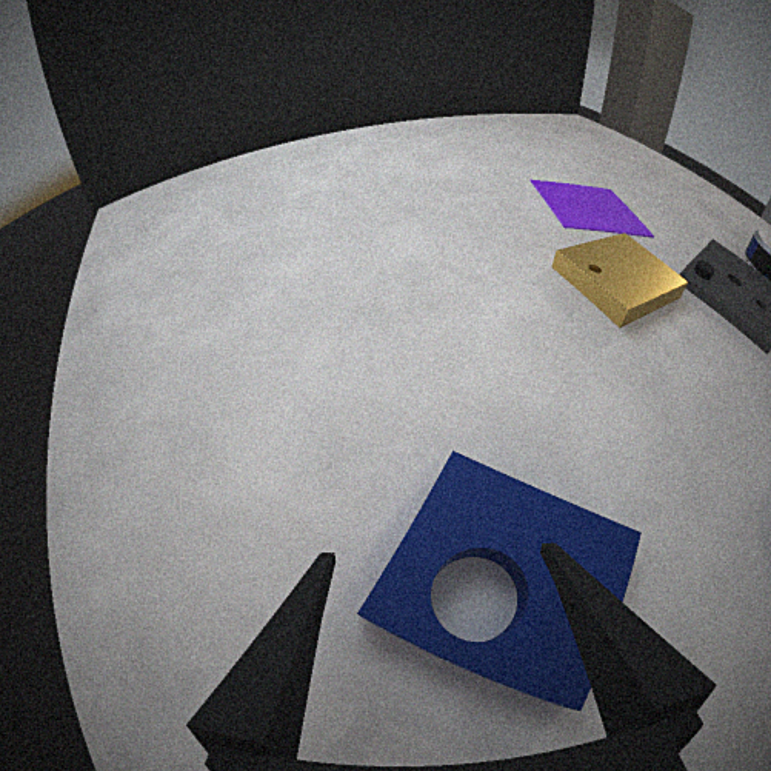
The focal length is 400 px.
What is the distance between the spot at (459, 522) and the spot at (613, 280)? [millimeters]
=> approximately 201 mm
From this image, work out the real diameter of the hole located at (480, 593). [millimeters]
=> approximately 37 mm
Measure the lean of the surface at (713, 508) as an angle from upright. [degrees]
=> approximately 90 degrees
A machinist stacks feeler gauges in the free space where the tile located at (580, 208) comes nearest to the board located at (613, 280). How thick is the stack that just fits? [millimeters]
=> approximately 26 mm
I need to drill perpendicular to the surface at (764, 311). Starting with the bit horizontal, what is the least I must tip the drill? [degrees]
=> approximately 86 degrees
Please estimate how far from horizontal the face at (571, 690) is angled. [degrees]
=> approximately 0 degrees
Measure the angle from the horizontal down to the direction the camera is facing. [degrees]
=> approximately 52 degrees
